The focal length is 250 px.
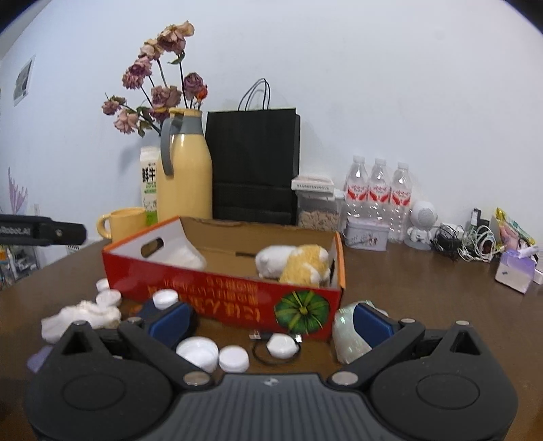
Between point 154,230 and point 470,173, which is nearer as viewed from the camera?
point 154,230

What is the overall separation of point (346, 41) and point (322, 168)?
0.41 m

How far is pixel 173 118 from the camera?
44.8 centimetres

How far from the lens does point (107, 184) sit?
33.98 inches

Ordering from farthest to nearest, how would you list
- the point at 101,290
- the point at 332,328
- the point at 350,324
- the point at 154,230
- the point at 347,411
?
the point at 154,230 → the point at 101,290 → the point at 332,328 → the point at 350,324 → the point at 347,411

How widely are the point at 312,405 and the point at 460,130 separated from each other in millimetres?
818

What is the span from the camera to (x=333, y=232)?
445mm

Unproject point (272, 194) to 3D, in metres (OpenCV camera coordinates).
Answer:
(-0.001, -0.125, 0.611)

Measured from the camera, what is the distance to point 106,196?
2.898 ft

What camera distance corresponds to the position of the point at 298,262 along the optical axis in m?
0.34

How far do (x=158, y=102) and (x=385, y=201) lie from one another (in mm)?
632

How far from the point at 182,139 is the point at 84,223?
0.85m

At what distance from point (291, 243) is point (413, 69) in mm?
628

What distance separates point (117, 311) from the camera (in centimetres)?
26.8

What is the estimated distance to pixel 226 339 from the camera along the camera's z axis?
26.2 centimetres

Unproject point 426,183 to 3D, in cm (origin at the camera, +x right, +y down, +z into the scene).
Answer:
(44.2, -17.7, 61.1)

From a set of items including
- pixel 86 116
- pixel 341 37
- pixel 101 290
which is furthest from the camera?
pixel 86 116

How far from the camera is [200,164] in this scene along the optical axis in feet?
1.71

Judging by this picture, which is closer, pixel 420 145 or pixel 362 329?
pixel 362 329

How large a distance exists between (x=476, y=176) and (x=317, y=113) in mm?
524

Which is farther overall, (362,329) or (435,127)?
(435,127)

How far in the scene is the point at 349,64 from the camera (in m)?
0.56

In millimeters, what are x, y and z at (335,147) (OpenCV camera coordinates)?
(175, -269, 648)
